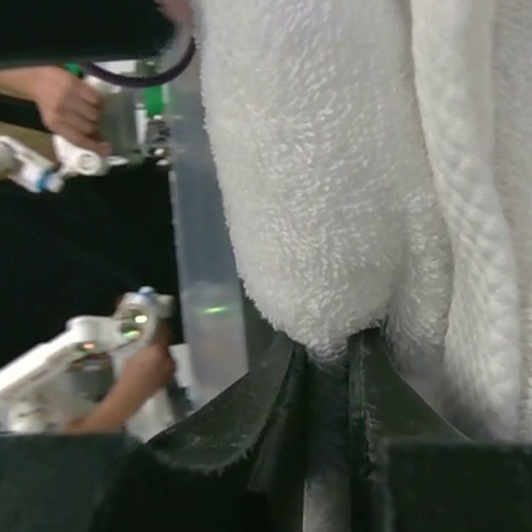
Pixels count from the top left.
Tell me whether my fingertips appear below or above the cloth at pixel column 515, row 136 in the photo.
below
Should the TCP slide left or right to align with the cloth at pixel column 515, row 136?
right
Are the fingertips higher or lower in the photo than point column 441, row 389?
higher
